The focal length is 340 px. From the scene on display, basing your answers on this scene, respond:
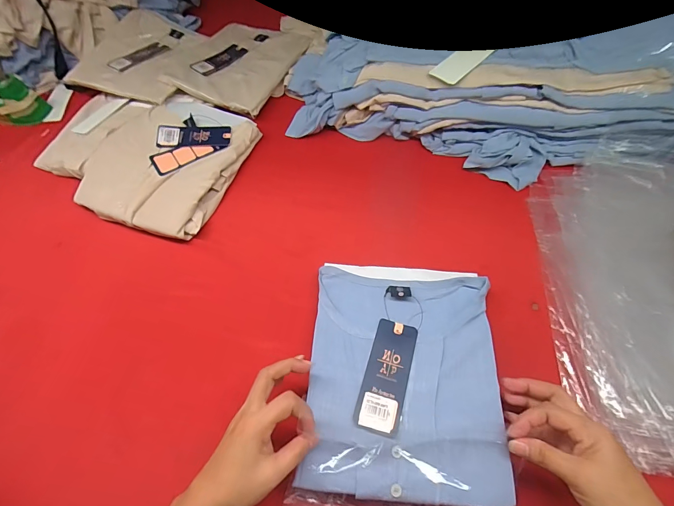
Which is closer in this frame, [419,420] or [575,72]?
[419,420]

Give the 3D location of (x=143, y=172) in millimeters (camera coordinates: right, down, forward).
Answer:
(-313, -130, 547)

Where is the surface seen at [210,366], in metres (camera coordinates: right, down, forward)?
(-0.169, 0.152, 0.452)

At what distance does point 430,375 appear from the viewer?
1.214 feet

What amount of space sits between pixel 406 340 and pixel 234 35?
75.6cm

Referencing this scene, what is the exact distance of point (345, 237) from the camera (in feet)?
1.76

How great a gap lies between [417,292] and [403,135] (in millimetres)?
306

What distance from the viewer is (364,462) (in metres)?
0.33

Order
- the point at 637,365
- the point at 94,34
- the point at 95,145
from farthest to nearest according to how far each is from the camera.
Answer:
the point at 94,34 > the point at 95,145 > the point at 637,365

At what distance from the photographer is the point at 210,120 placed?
0.60 m

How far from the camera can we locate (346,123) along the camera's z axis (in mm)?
609

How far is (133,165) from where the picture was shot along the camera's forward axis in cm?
55.3

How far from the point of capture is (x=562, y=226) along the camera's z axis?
49.1 cm

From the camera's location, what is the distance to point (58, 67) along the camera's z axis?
710mm

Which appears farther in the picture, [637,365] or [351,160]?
[351,160]

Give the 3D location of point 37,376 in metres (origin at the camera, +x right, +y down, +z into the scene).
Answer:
(-0.379, 0.157, 0.428)

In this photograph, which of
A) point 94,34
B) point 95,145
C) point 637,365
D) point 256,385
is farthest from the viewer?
point 94,34

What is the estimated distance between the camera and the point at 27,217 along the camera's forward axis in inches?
21.91

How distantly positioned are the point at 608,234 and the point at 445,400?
34.6cm

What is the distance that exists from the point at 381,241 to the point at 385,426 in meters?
0.27

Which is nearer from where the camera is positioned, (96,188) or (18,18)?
(96,188)

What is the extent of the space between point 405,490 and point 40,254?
1.936 feet

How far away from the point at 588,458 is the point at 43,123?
3.228ft
